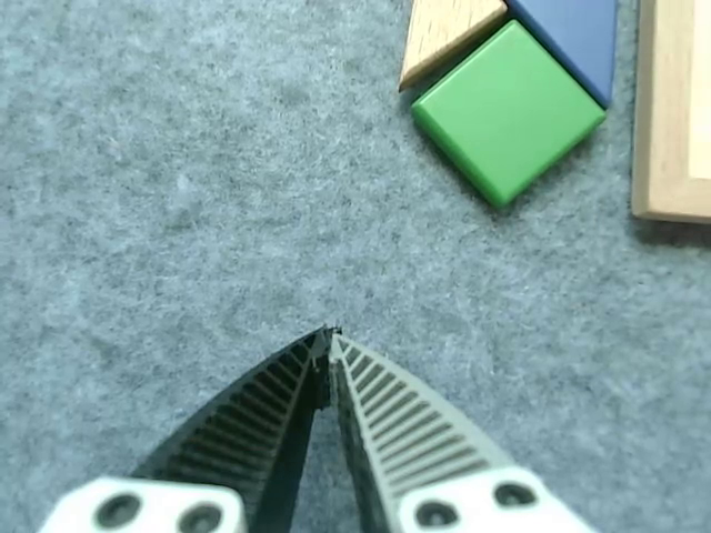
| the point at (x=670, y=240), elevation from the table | 0.0 in. |
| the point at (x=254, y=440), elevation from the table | 1.7 in. |
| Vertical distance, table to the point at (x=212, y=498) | 2.4 in. |
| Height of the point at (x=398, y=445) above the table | 1.8 in. |
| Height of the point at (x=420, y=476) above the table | 2.1 in. |
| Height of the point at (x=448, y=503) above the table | 2.4 in. |
